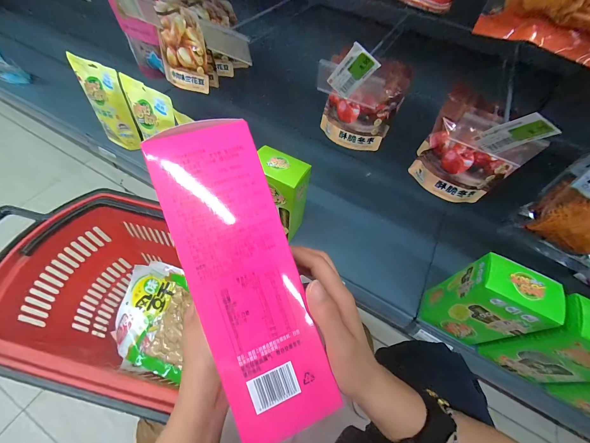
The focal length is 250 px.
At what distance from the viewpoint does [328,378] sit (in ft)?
0.653

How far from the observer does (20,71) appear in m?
0.917

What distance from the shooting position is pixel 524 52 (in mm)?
358

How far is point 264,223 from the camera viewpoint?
0.198m

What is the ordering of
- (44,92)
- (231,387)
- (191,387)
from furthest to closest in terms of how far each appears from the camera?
1. (44,92)
2. (191,387)
3. (231,387)

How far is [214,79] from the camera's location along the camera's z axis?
0.618 meters

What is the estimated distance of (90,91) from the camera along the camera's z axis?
713 millimetres

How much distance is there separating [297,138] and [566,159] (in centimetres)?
60.8

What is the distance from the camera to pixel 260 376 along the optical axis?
18.8 centimetres

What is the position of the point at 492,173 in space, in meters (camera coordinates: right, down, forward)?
(0.334, -0.082, 0.427)

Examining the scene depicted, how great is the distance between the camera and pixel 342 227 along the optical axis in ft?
2.795

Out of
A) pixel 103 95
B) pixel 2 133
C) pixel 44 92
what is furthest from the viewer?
pixel 2 133

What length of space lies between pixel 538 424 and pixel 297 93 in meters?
1.117

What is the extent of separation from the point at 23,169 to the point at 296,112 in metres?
1.371

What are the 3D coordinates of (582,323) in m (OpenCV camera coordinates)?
(0.457, 0.161, 0.401)

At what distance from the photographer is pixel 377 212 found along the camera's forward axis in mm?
804

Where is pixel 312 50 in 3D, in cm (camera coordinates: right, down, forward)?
(4.5, -43.3, 63.8)

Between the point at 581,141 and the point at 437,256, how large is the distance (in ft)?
1.223

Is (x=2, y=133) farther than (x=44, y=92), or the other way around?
(x=2, y=133)

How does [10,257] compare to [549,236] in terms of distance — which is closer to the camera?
[10,257]

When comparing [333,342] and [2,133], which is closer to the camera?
[333,342]

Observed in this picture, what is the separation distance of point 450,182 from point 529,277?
20.4cm

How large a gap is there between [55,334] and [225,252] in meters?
0.569
